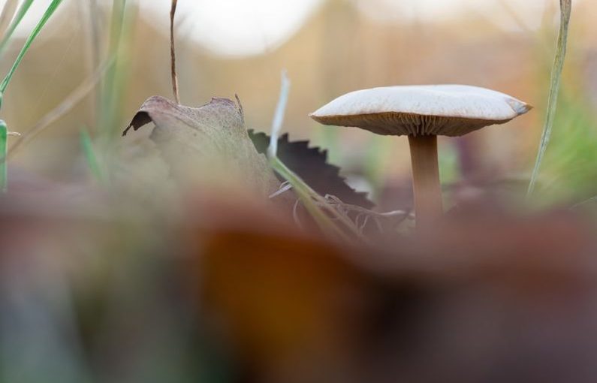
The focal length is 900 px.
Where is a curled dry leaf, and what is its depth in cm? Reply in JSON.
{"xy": [206, 144], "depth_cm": 17.6}
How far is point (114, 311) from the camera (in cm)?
12.4
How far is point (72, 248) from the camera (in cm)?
12.3
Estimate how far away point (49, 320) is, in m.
0.124
